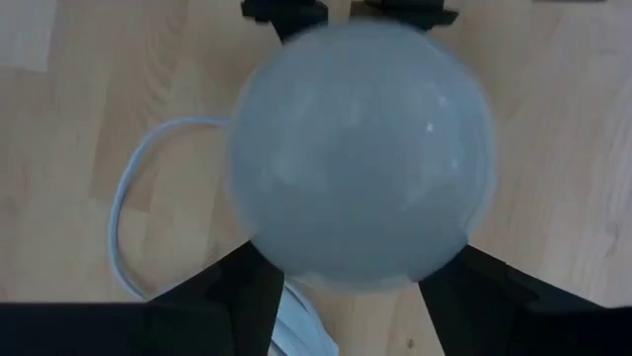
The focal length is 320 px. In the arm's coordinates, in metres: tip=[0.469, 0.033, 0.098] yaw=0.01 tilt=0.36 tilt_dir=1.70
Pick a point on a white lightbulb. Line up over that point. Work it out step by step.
White lightbulb: at (360, 153)
Spot straight below the gripper: (349, 234)
Gap right in the image ≈ 0.000 m
Gap up in the image ≈ 0.024 m
Image right, in the arm's axes = (cos(yaw), sin(yaw)) = (cos(0.01), sin(0.01)) = (1.000, 0.010)
Image up, in the arm's axes = (-sin(yaw), cos(yaw)) = (-0.010, 1.000)
Move = gap right × image right + gap up × image up = 0.000 × (1.000, 0.010) + 0.024 × (-0.010, 1.000) = (0.000, 0.024) m
Target = tip + move = (0.469, 0.033) + (0.000, 0.024) = (0.469, 0.057) m
Length of the move = √(0.000² + 0.024²) = 0.024 m
Lined up already (within 0.02 m)? 0.024 ≥ 0.02, so no
